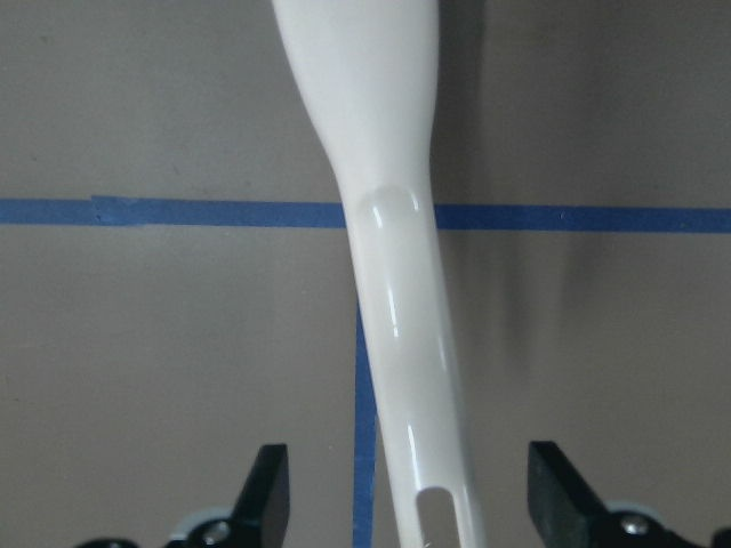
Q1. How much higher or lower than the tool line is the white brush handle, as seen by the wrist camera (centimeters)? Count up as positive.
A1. 11.2

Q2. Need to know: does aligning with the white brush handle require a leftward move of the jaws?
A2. Yes

